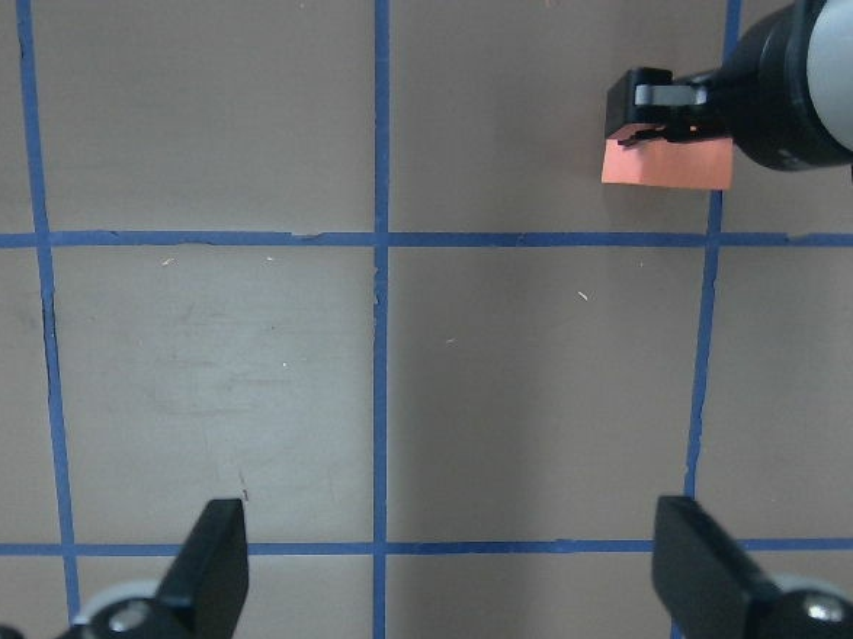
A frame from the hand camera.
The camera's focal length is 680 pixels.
(1) To center the gripper on the orange block, go left or right?
Solution: Right.
(2) Is moving up or moving down in the wrist cam view what aims the gripper at the orange block?
Solution: Up.
(3) Does the TCP fall short of the orange block after 20 cm along its heading? (Y/N)
Solution: Y.
